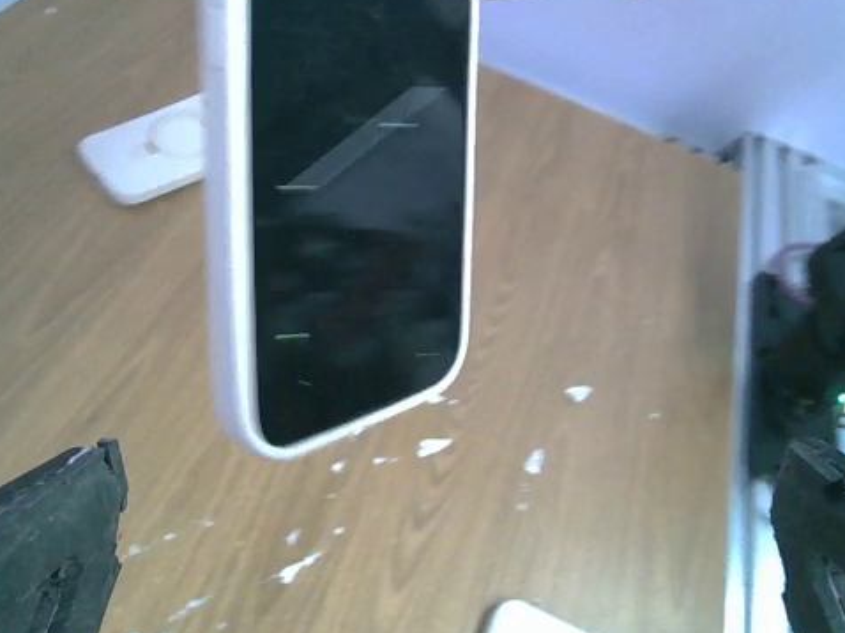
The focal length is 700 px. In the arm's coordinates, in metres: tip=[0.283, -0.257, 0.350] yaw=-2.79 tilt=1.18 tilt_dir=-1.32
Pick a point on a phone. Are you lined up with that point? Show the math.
Phone: at (340, 62)
Spot straight below the gripper: below the image
Offset right in the image ≈ -0.022 m
Offset up in the image ≈ 0.088 m
Image right, in the arm's axes = (cos(yaw), sin(yaw)) = (cos(-2.79), sin(-2.79)) = (-0.939, -0.344)
Image up, in the arm's axes = (-sin(yaw), cos(yaw)) = (0.344, -0.939)
Move = offset right × image right + offset up × image up = -0.022 × (-0.939, -0.344) + 0.088 × (0.344, -0.939) = (0.051, -0.075) m
Target = tip + move = (0.283, -0.257) + (0.051, -0.075) = (0.334, -0.332) m
Distance to move = √(0.051² + (-0.075)²) = 0.091 m
Lined up (within 0.02 m)? 0.091 ≥ 0.02, so no
